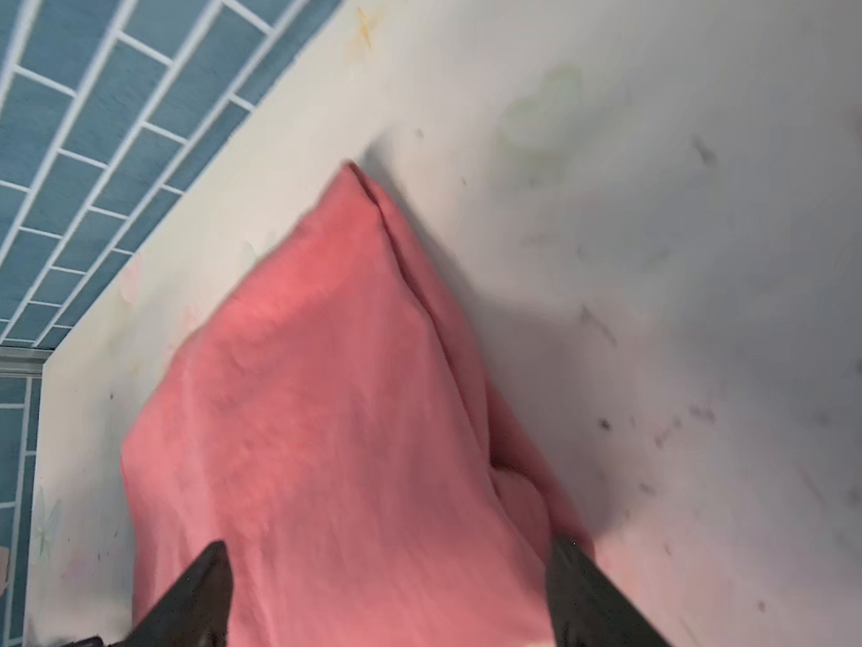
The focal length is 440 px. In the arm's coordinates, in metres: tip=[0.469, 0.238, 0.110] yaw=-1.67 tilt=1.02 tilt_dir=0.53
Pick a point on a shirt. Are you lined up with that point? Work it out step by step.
Shirt: at (340, 441)
Going straight down, the gripper lands at: (487, 527)
Error right in the image: about -0.056 m
Error up in the image: about 0.023 m
Image right, in the arm's axes = (cos(yaw), sin(yaw)) = (cos(-1.67), sin(-1.67)) = (-0.099, -0.995)
Image up, in the arm's axes = (-sin(yaw), cos(yaw)) = (0.995, -0.099)
Move = error right * image right + error up * image up = -0.056 * (-0.099, -0.995) + 0.023 * (0.995, -0.099) = (0.028, 0.053) m
Goal = tip + move = (0.469, 0.238) + (0.028, 0.053) = (0.497, 0.291) m
Length of the move = sqrt(0.028^2 + 0.053^2) = 0.060 m
Lined up (within 0.02 m)? 0.060 >= 0.02, so no
